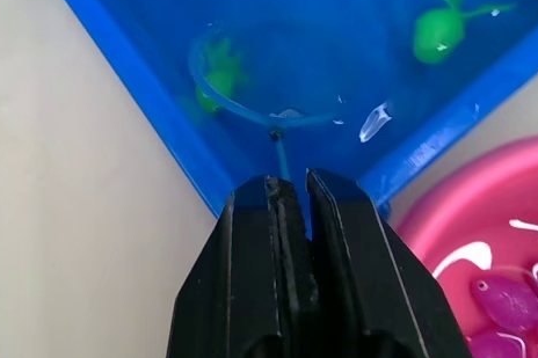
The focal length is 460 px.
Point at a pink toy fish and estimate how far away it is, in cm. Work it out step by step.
Location: (508, 300)
Edges: (489, 315), (525, 284)
Size in pixels = √((525 - 489)² + (315 - 284)²) = 48 px
True size ≈ 1.7 cm
Distance = focal length × true size / size in pixels = 460 × 1.7 / 48 = 16.3 cm
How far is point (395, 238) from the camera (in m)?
0.068
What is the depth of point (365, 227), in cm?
6.9
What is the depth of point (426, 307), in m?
0.060
